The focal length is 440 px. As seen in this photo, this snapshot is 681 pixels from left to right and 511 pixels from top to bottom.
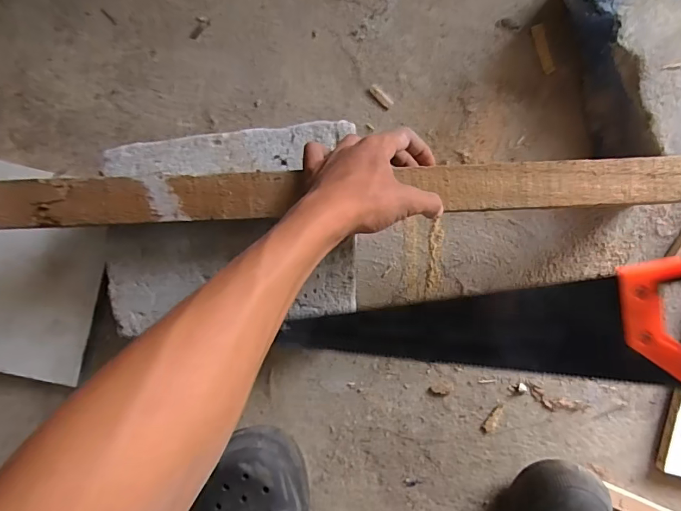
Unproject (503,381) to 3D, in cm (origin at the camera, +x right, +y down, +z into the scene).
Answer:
(19.5, 14.9, 48.3)

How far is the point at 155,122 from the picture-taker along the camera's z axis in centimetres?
54.8

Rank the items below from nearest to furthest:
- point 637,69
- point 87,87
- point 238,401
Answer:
point 238,401 → point 637,69 → point 87,87

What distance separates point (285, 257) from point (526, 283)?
13.19 inches

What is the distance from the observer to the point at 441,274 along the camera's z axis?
1.636 feet

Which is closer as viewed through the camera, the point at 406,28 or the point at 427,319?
the point at 406,28

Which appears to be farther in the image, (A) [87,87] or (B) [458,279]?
(A) [87,87]

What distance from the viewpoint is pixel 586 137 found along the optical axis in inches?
18.81

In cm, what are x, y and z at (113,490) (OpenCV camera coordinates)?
(-8.4, 9.1, 18.0)

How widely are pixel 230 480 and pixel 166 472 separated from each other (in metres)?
0.291

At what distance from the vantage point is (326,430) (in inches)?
19.89

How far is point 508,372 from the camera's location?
0.486 meters

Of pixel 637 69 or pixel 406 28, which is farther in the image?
pixel 406 28

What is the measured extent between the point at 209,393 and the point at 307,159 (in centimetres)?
23.4

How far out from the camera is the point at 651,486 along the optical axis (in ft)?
1.510

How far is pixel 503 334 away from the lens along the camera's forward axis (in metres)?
0.740

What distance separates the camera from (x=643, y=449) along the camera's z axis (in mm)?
464

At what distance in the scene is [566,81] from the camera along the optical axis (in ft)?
1.601

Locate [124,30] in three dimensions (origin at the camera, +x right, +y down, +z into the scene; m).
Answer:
(-0.237, -0.254, 0.559)

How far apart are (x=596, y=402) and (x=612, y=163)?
286 mm

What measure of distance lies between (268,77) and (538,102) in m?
0.318

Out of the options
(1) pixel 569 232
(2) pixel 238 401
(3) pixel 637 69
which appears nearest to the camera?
(2) pixel 238 401

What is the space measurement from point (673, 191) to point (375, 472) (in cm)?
43.3
